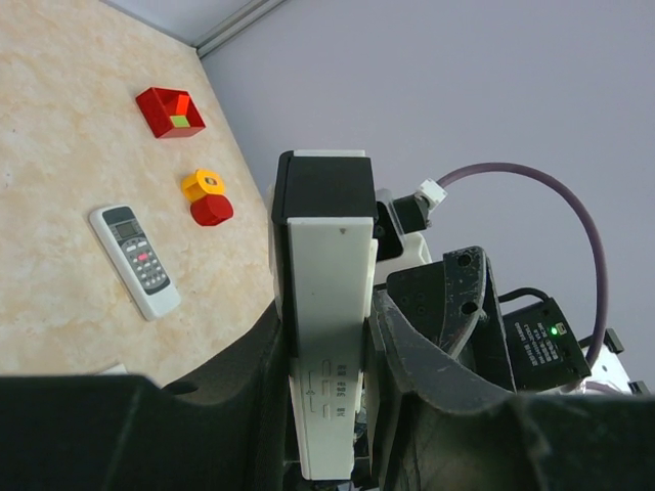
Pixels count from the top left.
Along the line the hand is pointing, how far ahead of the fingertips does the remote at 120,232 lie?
Around 0.238 m to go.

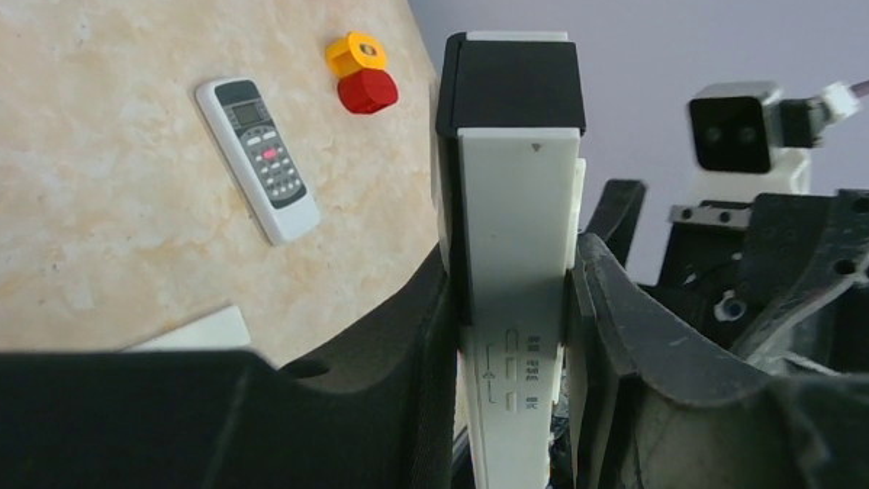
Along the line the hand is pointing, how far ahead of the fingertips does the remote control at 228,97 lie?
Around 0.262 m to go.

